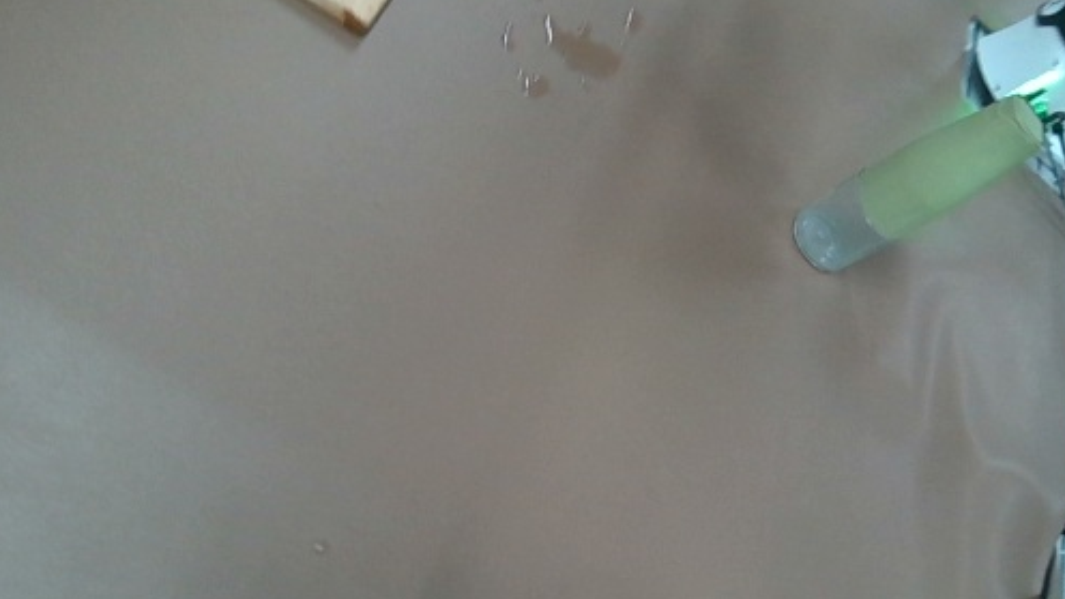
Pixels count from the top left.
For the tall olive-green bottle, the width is seven centimetres.
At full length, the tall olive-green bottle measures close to twenty-three centimetres.
